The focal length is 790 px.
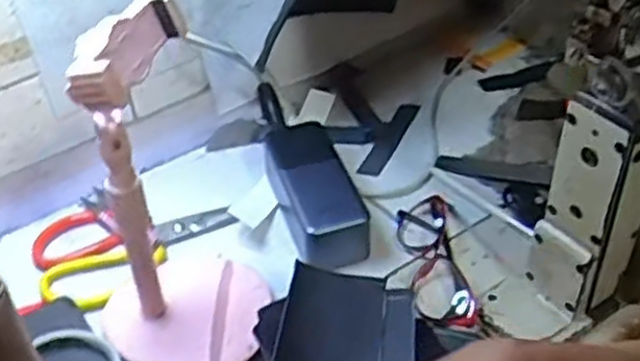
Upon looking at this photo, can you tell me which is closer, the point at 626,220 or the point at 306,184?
the point at 626,220

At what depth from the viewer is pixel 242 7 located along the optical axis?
621 millimetres

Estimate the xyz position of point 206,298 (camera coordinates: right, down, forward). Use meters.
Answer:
(-0.085, 0.089, 0.592)

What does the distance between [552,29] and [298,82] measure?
0.253 m

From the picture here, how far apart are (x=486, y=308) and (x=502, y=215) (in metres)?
0.097

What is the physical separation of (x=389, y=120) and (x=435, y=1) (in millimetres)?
129

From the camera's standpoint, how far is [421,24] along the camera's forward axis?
0.807 m

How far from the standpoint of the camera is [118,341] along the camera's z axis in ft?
1.815

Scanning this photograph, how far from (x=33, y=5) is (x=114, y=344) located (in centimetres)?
26.6

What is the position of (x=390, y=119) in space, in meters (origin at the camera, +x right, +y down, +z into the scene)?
(0.068, -0.059, 0.779)

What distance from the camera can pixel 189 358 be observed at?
0.552 meters

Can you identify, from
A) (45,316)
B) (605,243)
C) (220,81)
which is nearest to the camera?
(605,243)

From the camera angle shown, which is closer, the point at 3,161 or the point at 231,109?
the point at 3,161

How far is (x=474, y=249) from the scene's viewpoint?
0.626 m

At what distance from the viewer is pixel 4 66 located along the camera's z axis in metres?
0.617

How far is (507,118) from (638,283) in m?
0.197

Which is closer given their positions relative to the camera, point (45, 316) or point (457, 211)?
point (45, 316)

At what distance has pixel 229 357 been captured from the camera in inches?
21.78

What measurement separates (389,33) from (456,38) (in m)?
0.073

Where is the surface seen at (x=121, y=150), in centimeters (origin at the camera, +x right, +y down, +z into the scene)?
(-11.9, -1.8, 46.9)

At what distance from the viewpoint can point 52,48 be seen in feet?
2.057

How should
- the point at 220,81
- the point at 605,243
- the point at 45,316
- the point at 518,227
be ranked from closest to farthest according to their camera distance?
the point at 605,243 → the point at 45,316 → the point at 518,227 → the point at 220,81

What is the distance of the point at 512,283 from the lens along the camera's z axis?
595 mm
